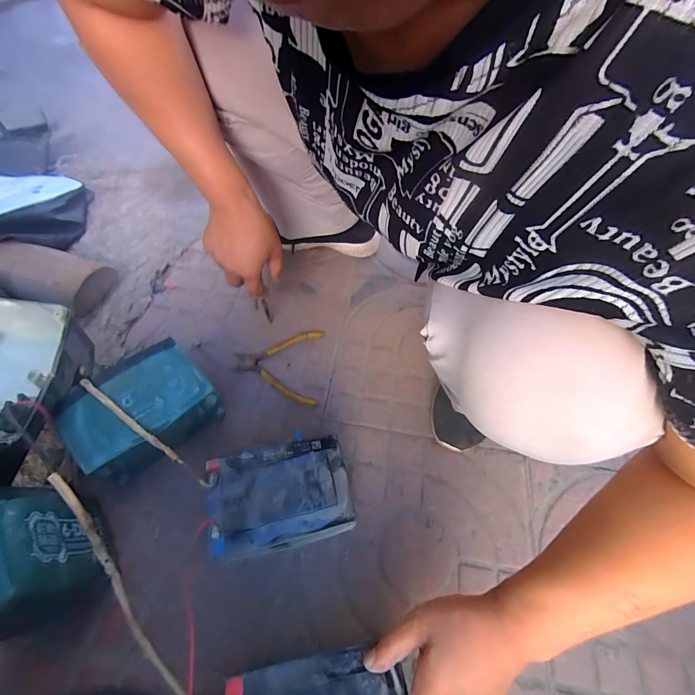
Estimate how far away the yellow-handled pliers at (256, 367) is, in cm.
55.7
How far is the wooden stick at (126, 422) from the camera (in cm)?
38.8
